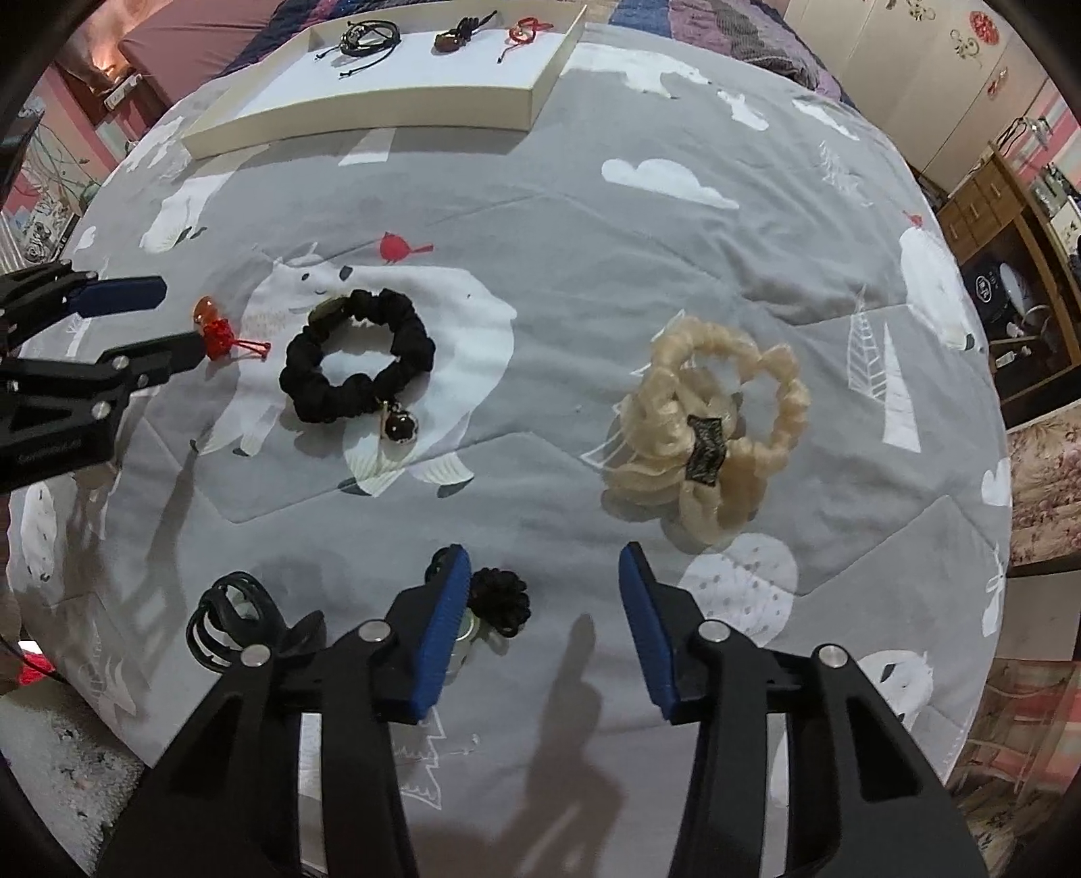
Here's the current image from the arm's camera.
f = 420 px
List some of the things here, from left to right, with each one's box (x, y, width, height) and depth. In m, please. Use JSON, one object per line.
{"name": "red string bracelet", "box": [193, 296, 79, 65], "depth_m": 0.154}
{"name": "black cord bracelet", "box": [279, 289, 157, 154], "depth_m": 0.148}
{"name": "black hair scrunchie", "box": [424, 547, 107, 91], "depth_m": 0.133}
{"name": "beige hair scrunchie", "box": [607, 317, 203, 228], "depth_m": 0.139}

